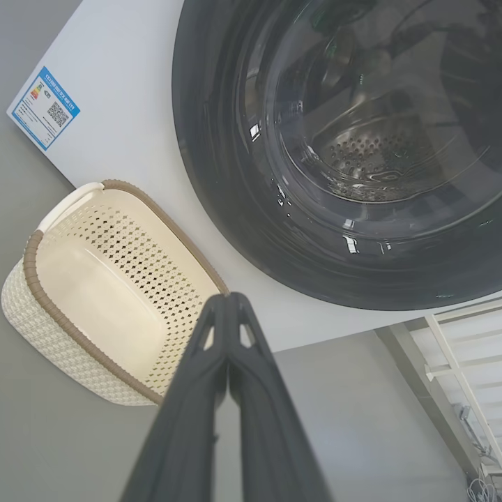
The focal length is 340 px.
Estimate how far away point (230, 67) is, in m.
0.350
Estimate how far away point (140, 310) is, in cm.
56.0
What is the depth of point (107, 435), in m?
0.443
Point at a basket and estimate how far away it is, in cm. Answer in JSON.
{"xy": [111, 284], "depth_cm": 53.7}
